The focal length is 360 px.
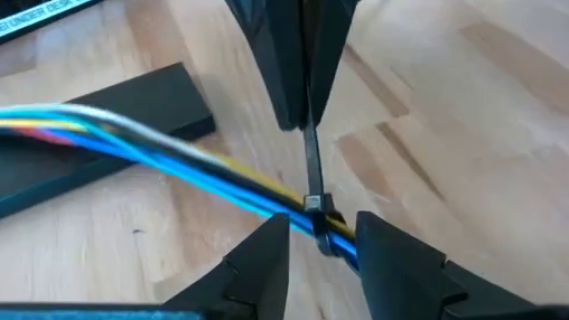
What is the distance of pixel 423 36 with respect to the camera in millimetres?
209

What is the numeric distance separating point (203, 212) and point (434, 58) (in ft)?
0.475

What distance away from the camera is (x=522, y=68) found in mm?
185

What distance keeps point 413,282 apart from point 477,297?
0.035 ft

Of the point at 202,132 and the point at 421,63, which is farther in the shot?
the point at 421,63

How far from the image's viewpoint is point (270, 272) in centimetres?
6.7

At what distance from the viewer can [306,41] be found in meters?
0.111

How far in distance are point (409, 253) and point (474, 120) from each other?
0.112 m

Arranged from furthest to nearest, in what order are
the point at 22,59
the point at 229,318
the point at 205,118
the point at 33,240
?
1. the point at 22,59
2. the point at 205,118
3. the point at 33,240
4. the point at 229,318

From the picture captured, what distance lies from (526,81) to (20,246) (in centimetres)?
23.4

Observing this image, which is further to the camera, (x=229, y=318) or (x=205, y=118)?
(x=205, y=118)

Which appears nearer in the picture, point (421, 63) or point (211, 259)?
point (211, 259)

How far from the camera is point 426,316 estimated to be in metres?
0.062

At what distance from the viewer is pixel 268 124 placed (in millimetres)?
170

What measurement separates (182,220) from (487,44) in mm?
186

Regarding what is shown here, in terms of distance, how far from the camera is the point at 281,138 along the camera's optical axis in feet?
0.537

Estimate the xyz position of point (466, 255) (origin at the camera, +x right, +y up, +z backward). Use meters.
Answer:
(0.061, -0.032, -0.121)

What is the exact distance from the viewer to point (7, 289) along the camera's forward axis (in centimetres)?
12.2

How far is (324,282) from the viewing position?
11.8 centimetres

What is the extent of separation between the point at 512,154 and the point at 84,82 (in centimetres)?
21.5

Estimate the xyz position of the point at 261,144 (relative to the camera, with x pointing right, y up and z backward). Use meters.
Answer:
(-0.010, 0.007, -0.162)

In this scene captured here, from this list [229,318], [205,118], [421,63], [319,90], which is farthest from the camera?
[421,63]

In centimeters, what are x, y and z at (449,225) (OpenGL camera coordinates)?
(5.9, -2.3, -12.9)
